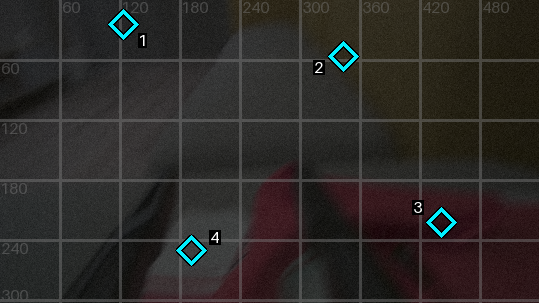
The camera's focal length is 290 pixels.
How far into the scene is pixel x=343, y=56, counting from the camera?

1.187m.

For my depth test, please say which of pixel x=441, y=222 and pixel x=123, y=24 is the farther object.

Pixel x=123, y=24.

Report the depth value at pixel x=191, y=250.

0.295m.

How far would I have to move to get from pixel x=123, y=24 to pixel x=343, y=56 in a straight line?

3.235m.

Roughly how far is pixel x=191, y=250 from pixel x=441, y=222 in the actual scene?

0.239m.

